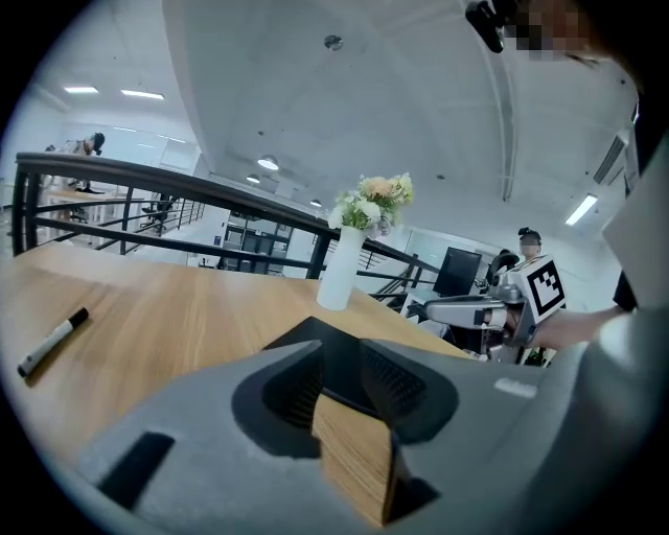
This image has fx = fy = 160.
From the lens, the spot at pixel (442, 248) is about 176.8in away.
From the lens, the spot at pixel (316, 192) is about 251.8in away.
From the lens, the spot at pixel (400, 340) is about 14.9in away.
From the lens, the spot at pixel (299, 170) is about 192.6in away.
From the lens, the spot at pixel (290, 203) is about 244.5in away.
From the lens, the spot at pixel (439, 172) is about 130.1in away.
